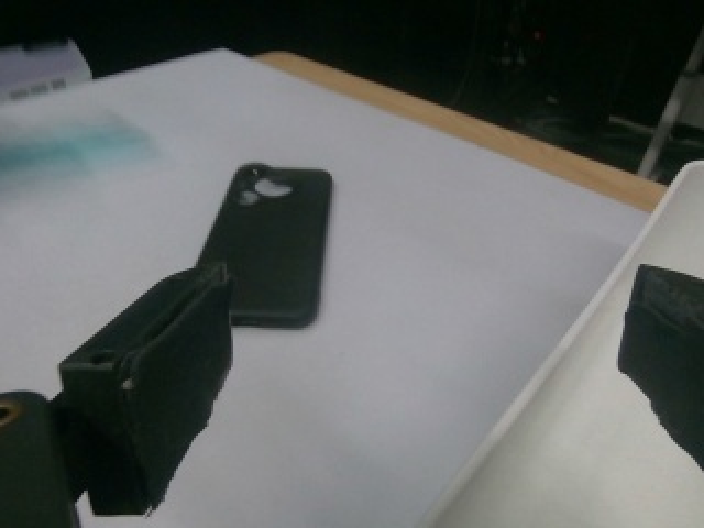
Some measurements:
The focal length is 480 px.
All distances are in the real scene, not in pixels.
the point at (192, 73) to the point at (249, 463) dist: 500mm
the point at (9, 111) distance from lens: 485mm
the point at (56, 113) z-depth: 484mm
